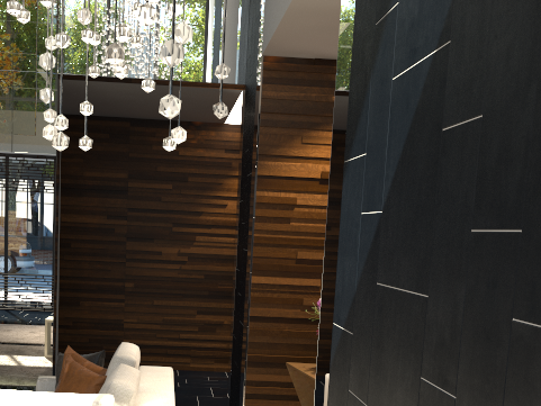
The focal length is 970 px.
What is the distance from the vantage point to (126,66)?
2.59 m

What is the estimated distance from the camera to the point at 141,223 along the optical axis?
11.1 m

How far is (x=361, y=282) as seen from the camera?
3.01m

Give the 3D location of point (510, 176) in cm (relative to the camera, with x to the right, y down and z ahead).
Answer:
(42, -4, 179)

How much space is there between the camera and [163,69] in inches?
326

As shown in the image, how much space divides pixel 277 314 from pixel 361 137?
12.7 ft

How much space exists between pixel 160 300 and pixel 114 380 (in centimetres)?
644

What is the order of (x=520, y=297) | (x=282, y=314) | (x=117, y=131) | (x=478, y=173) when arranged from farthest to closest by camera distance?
(x=117, y=131), (x=282, y=314), (x=478, y=173), (x=520, y=297)

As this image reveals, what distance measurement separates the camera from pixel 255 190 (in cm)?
696

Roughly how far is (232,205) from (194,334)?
1.53 metres

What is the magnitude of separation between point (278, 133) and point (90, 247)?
4676 mm

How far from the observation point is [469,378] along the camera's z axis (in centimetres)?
189

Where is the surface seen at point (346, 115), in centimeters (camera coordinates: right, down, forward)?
(26, -29, 349)

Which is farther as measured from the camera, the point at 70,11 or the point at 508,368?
the point at 70,11

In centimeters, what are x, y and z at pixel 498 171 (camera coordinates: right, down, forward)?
(42, -5, 185)

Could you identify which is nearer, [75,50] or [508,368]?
[508,368]

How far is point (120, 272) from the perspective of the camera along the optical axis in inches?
436

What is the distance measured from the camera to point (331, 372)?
341cm

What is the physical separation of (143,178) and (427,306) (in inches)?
357

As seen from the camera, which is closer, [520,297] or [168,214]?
[520,297]

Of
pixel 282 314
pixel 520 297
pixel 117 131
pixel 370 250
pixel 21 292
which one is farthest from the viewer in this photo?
pixel 117 131

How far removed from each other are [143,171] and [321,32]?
17.5ft

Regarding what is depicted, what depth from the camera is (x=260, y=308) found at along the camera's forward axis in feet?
22.7
